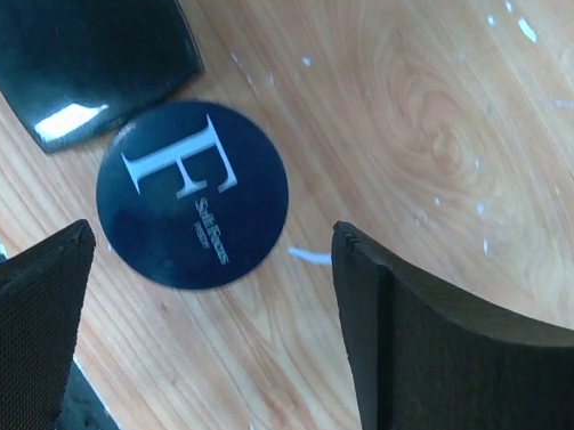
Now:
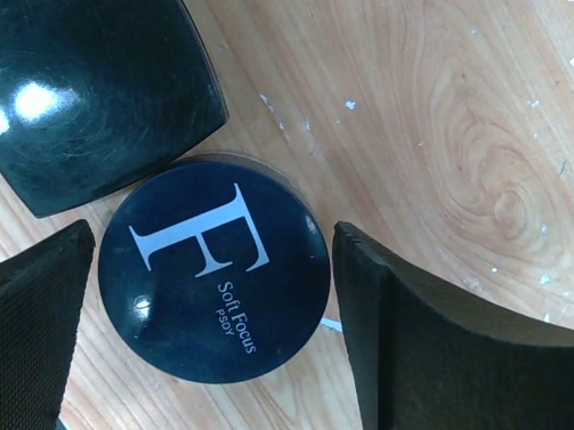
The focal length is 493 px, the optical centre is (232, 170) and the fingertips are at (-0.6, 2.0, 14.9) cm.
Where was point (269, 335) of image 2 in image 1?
[239, 248]
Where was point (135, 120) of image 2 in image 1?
[126, 72]
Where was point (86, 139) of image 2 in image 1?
[86, 89]
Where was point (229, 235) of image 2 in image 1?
[203, 160]
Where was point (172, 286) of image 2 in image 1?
[157, 204]
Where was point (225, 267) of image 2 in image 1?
[200, 186]
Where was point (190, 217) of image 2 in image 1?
[170, 143]
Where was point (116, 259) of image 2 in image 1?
[111, 183]
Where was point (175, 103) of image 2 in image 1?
[159, 57]
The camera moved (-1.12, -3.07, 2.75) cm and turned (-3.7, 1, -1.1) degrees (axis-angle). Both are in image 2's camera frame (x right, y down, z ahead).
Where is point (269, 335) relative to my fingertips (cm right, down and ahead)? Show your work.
In image 1: (239, 248)
Lens distortion: small
Corrected for the turn = (239, 248) rotated by (3.7, -1, 1.1) degrees = (229, 216)
Disparity in y = 216 − 335 = -119 px
Pixels from centre = 216 − 170 = 46 px
Depth = (focal length × move down − pixels from centre × move ahead) / disparity = (493 × (-3.07) − 46 × 2.75) / (-119) = (-1513.51 − 126.5) / (-119) = -1640.01 / (-119) = 13.8 cm
Right of the camera = (x − centre x) × depth / focal length = (269 − 232) × 13.8 / 493 = 1.0 cm
Down from the camera = (y − centre y) × depth / focal length = (335 − 170) × 13.8 / 493 = 4.6 cm
Offset = (right, down, depth) − fingertips = (1.0, 4.6, 13.8) − (-0.6, 2.0, 14.9) = (1.6, 2.6, -1.1) cm
Would the fingertips close on that exact spot? maybe
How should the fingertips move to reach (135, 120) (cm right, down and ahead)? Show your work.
In image 1: (126, 72)
Lens distortion: small
Corrected for the turn = (126, 72) rotated by (3.7, -1, 1.1) degrees = (118, 36)
Disparity in y = 36 − 120 = -84 px
Pixels from centre = 36 − 170 = -134 px
Depth = (focal length × move down − pixels from centre × move ahead) / disparity = (493 × (-3.07) − (-134) × 2.75) / (-84) = (-1513.51 − (-368.5)) / (-84) = -1145.01 / (-84) = 13.6 cm
Right of the camera = (x − centre x) × depth / focal length = (135 − 232) × 13.6 / 493 = -2.7 cm
Down from the camera = (y − centre y) × depth / focal length = (120 − 170) × 13.6 / 493 = -1.4 cm
Offset = (right, down, depth) − fingertips = (-2.7, -1.4, 13.6) − (-0.6, 2.0, 14.9) = (-2.1, -3.4, -1.3) cm
Would the fingertips close on that exact spot? no
